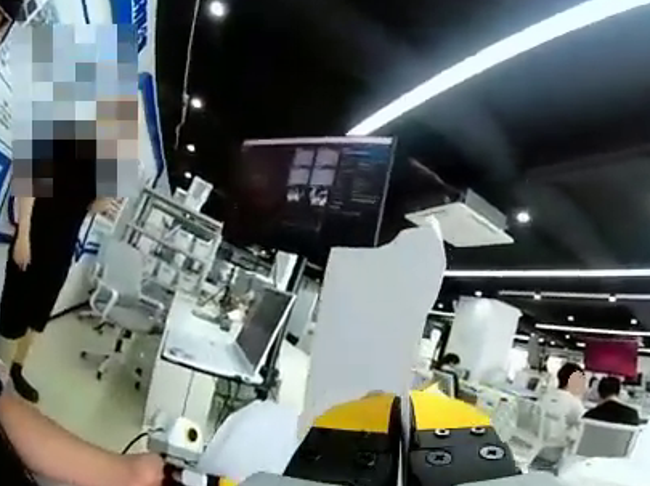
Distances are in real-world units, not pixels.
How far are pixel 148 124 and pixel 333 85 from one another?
2.252 metres

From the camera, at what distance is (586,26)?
0.902 meters

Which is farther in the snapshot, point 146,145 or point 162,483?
point 146,145

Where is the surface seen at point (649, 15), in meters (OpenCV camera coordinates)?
(1.658, -1.305, 0.855)

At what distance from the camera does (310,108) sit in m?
3.113

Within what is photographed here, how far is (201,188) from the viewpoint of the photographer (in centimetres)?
471.4

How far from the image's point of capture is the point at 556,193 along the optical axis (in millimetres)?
2629

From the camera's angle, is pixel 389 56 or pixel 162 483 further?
pixel 389 56

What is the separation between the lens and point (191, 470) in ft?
1.105

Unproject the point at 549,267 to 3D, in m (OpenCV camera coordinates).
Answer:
(2.997, 0.339, 3.830)

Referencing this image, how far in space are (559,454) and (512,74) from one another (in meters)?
2.843

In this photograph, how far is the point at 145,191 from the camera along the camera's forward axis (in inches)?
181.56

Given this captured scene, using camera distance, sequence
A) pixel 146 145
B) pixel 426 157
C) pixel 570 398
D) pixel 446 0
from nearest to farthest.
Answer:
pixel 446 0
pixel 570 398
pixel 426 157
pixel 146 145

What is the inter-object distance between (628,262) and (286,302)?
4230 mm

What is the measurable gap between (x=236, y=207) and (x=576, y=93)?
222.8 centimetres

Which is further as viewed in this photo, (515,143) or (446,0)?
(515,143)

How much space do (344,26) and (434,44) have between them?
0.662 m

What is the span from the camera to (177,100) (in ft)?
12.028

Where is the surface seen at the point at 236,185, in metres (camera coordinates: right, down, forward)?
(-0.311, -0.196, 1.138)

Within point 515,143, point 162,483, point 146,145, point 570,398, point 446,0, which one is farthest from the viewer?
point 146,145

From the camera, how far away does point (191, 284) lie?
181.15 inches

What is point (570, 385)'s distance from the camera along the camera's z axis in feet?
6.560

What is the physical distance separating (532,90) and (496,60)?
76.2cm
